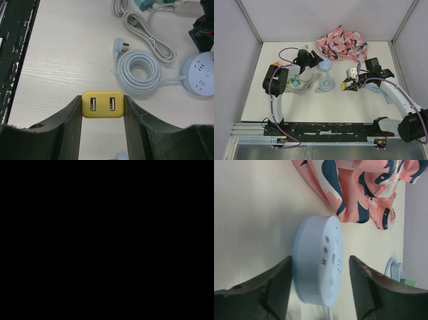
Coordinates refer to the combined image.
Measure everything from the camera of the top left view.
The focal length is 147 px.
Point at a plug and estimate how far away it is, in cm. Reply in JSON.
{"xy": [103, 104], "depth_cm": 13.6}
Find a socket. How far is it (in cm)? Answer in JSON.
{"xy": [205, 78], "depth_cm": 36.2}
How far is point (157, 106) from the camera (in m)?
0.35
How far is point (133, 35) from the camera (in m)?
0.39
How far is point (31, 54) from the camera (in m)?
0.34
